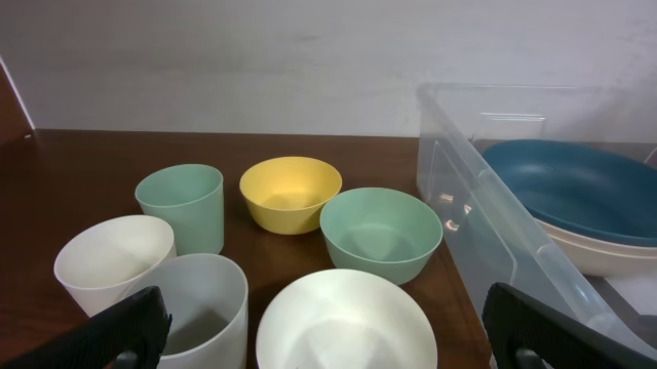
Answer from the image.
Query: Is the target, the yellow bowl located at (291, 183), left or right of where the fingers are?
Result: Relative to the end effector, the yellow bowl located at (291, 183) falls on the left.
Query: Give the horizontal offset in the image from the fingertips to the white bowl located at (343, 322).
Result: The arm's lateral step to align the jaws with the white bowl located at (343, 322) is 0.5in right.
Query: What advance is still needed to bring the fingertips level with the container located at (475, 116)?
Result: Looking down the gripper's axis, the fingertips are behind the container located at (475, 116) by 14.6in.
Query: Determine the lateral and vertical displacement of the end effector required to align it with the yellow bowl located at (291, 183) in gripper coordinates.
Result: The alignment correction needed for the yellow bowl located at (291, 183) in the gripper's frame is 2.1in left and 4.8in down.
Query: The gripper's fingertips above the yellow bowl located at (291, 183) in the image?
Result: No.
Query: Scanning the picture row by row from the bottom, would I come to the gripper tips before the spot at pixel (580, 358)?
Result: No.
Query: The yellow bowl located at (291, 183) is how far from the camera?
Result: Measured from the camera, the yellow bowl located at (291, 183) is 17.6in away.
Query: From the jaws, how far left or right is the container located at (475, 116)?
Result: Measured left/right from the fingertips, the container located at (475, 116) sits 7.7in right.
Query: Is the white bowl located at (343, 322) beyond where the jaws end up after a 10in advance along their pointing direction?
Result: no
